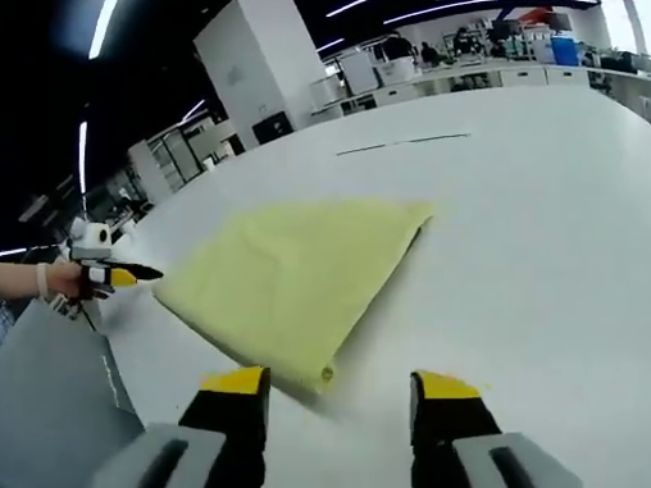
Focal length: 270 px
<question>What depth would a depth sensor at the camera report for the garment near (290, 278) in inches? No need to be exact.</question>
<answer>approximately 10in</answer>
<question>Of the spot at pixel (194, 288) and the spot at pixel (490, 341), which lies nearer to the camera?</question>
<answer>the spot at pixel (490, 341)</answer>
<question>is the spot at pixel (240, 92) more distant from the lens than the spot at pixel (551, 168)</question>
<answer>yes</answer>
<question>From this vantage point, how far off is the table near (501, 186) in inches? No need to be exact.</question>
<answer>approximately 9in</answer>
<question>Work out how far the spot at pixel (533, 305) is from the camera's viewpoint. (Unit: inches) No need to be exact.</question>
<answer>approximately 5in</answer>
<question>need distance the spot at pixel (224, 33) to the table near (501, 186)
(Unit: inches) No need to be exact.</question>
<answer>approximately 134in</answer>
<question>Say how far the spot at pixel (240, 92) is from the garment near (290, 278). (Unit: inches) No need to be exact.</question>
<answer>approximately 127in</answer>
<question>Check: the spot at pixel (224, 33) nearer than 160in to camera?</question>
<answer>yes</answer>
